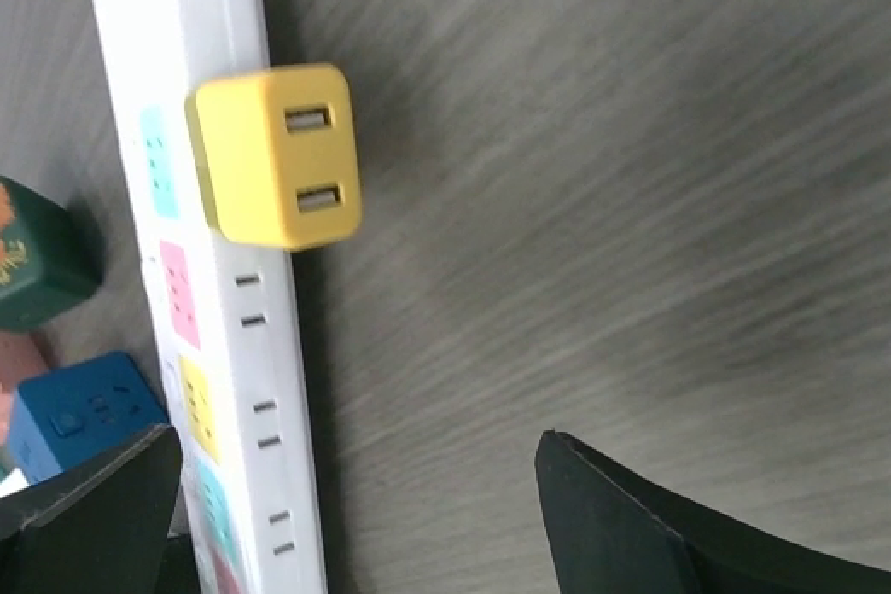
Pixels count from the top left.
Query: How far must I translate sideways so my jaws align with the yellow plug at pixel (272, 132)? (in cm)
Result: 2.0 cm left
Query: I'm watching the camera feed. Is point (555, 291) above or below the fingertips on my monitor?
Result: Above
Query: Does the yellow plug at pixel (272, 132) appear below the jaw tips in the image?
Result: No
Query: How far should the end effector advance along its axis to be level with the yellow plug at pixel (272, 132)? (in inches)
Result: Roughly 2.3 in
